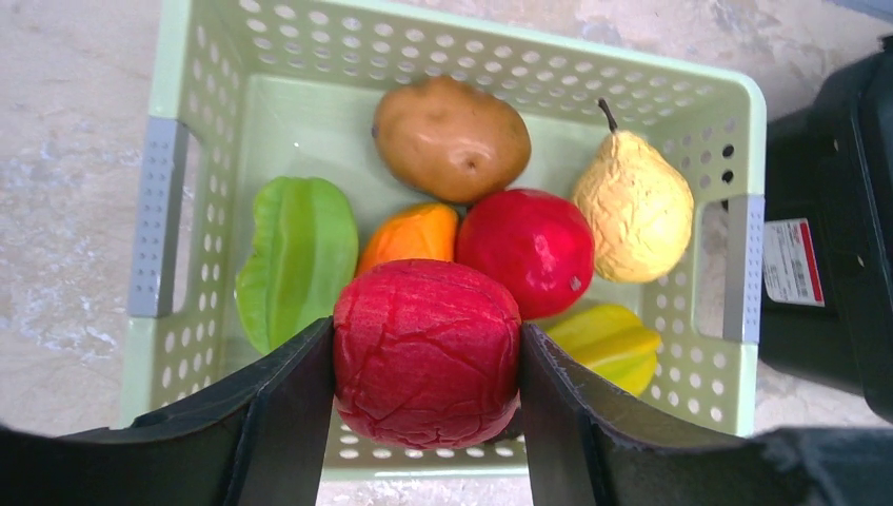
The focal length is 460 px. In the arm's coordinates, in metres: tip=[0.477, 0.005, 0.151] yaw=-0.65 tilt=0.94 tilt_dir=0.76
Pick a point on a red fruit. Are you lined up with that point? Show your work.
Red fruit: at (425, 315)
Spot straight below the gripper: (429, 330)
Gap right in the picture ≈ -0.006 m
Gap up in the picture ≈ 0.006 m
Picture right, in the arm's axes = (cos(yaw), sin(yaw)) = (cos(-0.65), sin(-0.65)) = (0.796, -0.605)
Picture up, in the arm's axes = (-sin(yaw), cos(yaw)) = (0.605, 0.796)
Move = gap right × picture right + gap up × picture up = -0.006 × (0.796, -0.605) + 0.006 × (0.605, 0.796) = (-0.001, 0.008) m
Goal = tip + move = (0.477, 0.005) + (-0.001, 0.008) = (0.476, 0.013) m
Distance to move = √((-0.001)² + 0.008²) = 0.008 m
Lined up (within 0.02 m)? 0.008 < 0.02, so yes
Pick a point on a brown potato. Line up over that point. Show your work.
Brown potato: at (451, 136)
Spot straight below the gripper: (429, 330)
Gap right in the picture ≈ 0.023 m
Gap up in the picture ≈ 0.093 m
Picture right, in the arm's axes = (cos(yaw), sin(yaw)) = (cos(-0.65), sin(-0.65)) = (0.796, -0.605)
Picture up, in the arm's axes = (-sin(yaw), cos(yaw)) = (0.605, 0.796)
Move = gap right × picture right + gap up × picture up = 0.023 × (0.796, -0.605) + 0.093 × (0.605, 0.796) = (0.075, 0.060) m
Goal = tip + move = (0.477, 0.005) + (0.075, 0.060) = (0.552, 0.065) m
Distance to move = √(0.075² + 0.060²) = 0.096 m
Lined up before the move (within 0.02 m)? 0.096 ≥ 0.02, so no
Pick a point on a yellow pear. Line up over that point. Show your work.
Yellow pear: at (634, 199)
Spot straight below the gripper: (429, 330)
Gap right in the picture ≈ 0.122 m
Gap up in the picture ≈ 0.063 m
Picture right, in the arm's axes = (cos(yaw), sin(yaw)) = (cos(-0.65), sin(-0.65)) = (0.796, -0.605)
Picture up, in the arm's axes = (-sin(yaw), cos(yaw)) = (0.605, 0.796)
Move = gap right × picture right + gap up × picture up = 0.122 × (0.796, -0.605) + 0.063 × (0.605, 0.796) = (0.135, -0.024) m
Goal = tip + move = (0.477, 0.005) + (0.135, -0.024) = (0.612, -0.019) m
Distance to move = √(0.135² + (-0.024)²) = 0.137 m
Lined up before the move (within 0.02 m)? 0.137 ≥ 0.02, so no
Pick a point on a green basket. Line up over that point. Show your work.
Green basket: at (277, 71)
Spot straight below the gripper: (429, 330)
Gap right in the picture ≈ -0.070 m
Gap up in the picture ≈ 0.137 m
Picture right, in the arm's axes = (cos(yaw), sin(yaw)) = (cos(-0.65), sin(-0.65)) = (0.796, -0.605)
Picture up, in the arm's axes = (-sin(yaw), cos(yaw)) = (0.605, 0.796)
Move = gap right × picture right + gap up × picture up = -0.070 × (0.796, -0.605) + 0.137 × (0.605, 0.796) = (0.027, 0.151) m
Goal = tip + move = (0.477, 0.005) + (0.027, 0.151) = (0.504, 0.156) m
Distance to move = √(0.027² + 0.151²) = 0.153 m
Lined up before the move (within 0.02 m)? 0.153 ≥ 0.02, so no
